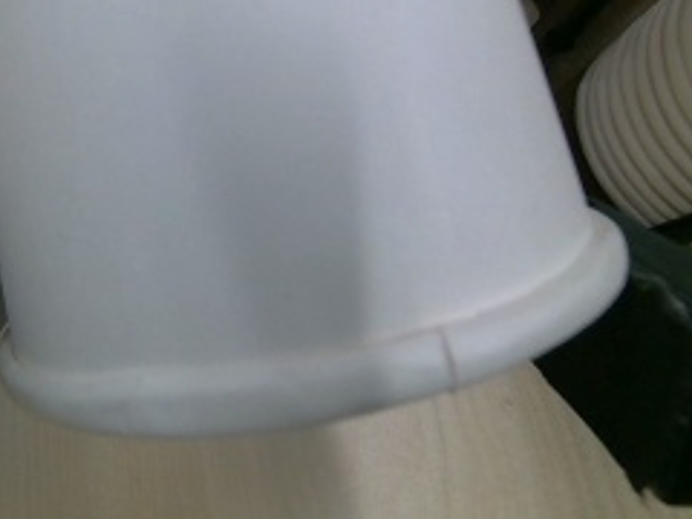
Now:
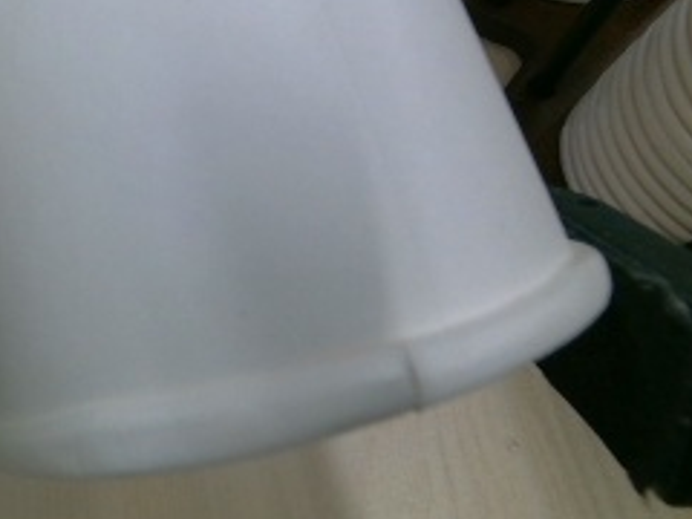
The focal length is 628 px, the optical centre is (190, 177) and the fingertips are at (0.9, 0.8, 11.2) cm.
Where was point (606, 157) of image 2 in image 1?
[627, 116]
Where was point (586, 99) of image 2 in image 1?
[609, 54]
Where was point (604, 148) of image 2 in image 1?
[625, 107]
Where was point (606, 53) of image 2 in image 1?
[633, 6]
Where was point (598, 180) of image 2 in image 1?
[615, 140]
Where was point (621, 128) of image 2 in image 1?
[645, 88]
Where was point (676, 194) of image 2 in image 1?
out of view
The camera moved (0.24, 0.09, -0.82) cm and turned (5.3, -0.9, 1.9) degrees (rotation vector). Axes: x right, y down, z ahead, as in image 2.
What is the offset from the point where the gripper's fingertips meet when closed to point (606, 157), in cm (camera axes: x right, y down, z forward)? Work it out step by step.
In image 1: (627, 116)
Lens distortion: small
With the camera's turn undone = (627, 116) rotated by (-5.3, 0.9, -1.9) degrees = (638, 159)
Parallax in x = 638 - 606 = 32 px
Pixels from centre = 638 - 190 = 448 px
Depth = (focal length * move right - pixels from centre * move ahead) / parallax = (628 * 0.24 - 448 * (-0.82)) / 32 = (150.72 - (-367.36)) / 32 = 518.08 / 32 = 16.2 cm
Right of the camera = (x - centre x) * depth / focal length = (606 - 190) * 16.2 / 628 = 10.7 cm
Down from the camera = (y - centre y) * depth / focal length = (157 - 177) * 16.2 / 628 = -0.5 cm
From the fingertips = (right, down, depth) - fingertips = (10.7, -0.5, 16.2) - (0.9, 0.8, 11.2) = (9.8, -1.3, 5.0) cm
Between the fingers? no
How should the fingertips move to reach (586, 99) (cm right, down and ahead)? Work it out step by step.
In image 1: (609, 54)
Lens distortion: small
With the camera's turn undone = (609, 54) rotated by (-5.3, 0.9, -1.9) degrees = (614, 99)
Parallax in x = 614 - 586 = 28 px
Pixels from centre = 614 - 190 = 424 px
Depth = (focal length * move right - pixels from centre * move ahead) / parallax = (628 * 0.24 - 424 * (-0.82)) / 28 = (150.72 - (-347.68)) / 28 = 498.4 / 28 = 17.8 cm
Right of the camera = (x - centre x) * depth / focal length = (586 - 190) * 17.8 / 628 = 11.2 cm
Down from the camera = (y - centre y) * depth / focal length = (99 - 177) * 17.8 / 628 = -2.2 cm
From the fingertips = (right, down, depth) - fingertips = (11.2, -2.2, 17.8) - (0.9, 0.8, 11.2) = (10.3, -3.0, 6.6) cm
Between the fingers? no
